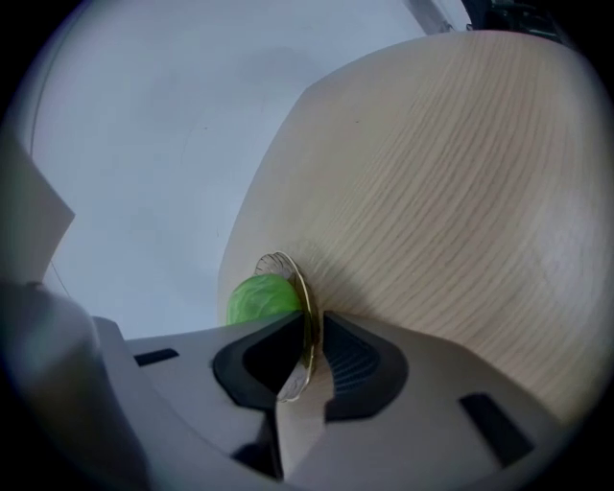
Quick one: depth of pixel 358,213? (in centimeters) Tell me briefly.
Estimated at 11.6 centimeters.

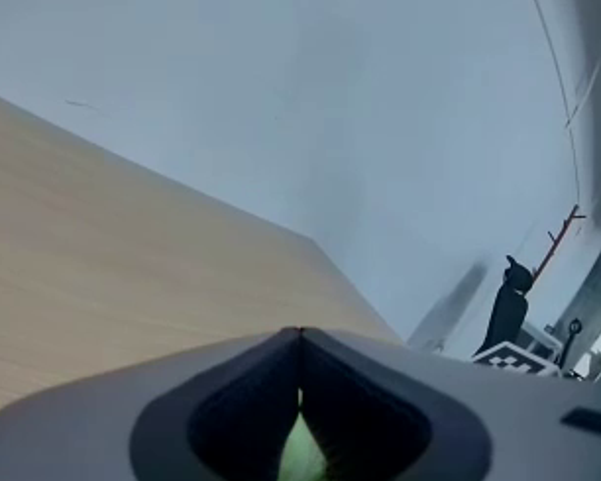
Quick one: depth of pixel 356,256? (in centimeters) Tell me briefly.
Estimated at 106.8 centimeters.

